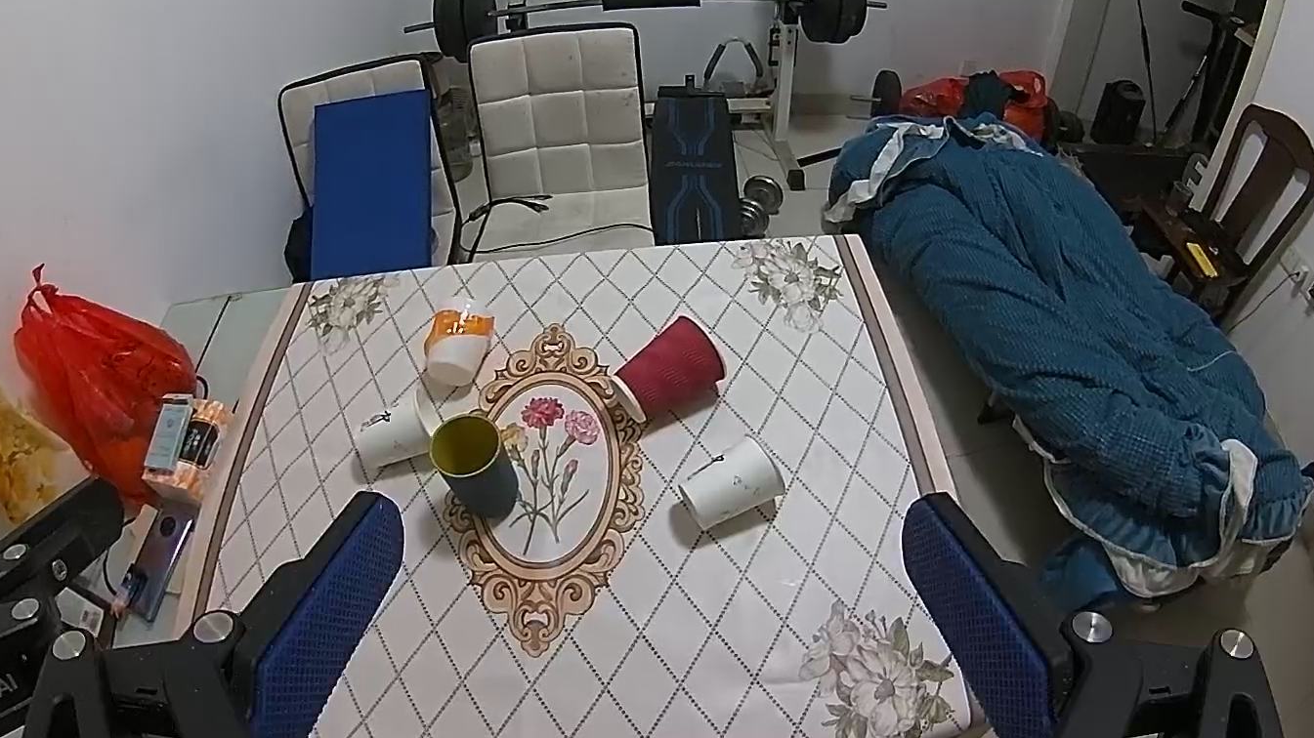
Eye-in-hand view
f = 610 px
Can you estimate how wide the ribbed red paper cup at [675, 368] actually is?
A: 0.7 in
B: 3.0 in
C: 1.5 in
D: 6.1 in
B

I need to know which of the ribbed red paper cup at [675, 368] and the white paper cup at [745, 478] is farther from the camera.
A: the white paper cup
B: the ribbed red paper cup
B

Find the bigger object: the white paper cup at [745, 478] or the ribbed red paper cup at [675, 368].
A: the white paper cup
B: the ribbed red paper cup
B

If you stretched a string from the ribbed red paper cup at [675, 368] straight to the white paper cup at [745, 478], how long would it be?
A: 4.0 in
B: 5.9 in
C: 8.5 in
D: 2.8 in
B

